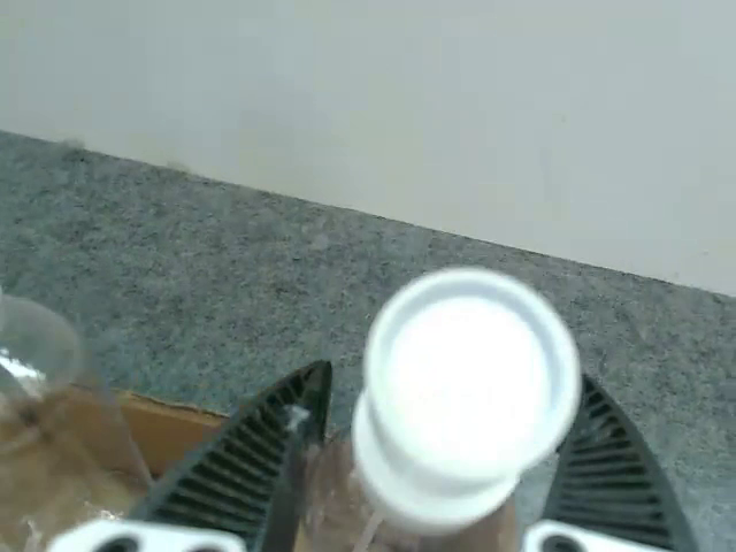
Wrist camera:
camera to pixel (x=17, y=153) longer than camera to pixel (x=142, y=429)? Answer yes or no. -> Yes.
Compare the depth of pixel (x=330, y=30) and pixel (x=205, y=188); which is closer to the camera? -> Pixel (x=330, y=30).
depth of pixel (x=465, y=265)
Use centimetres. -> Approx. 27 cm.
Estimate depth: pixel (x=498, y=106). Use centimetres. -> Approx. 24 cm.
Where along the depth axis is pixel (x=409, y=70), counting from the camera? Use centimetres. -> Approx. 23 cm.
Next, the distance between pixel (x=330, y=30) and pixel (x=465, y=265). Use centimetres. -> Approx. 13 cm.
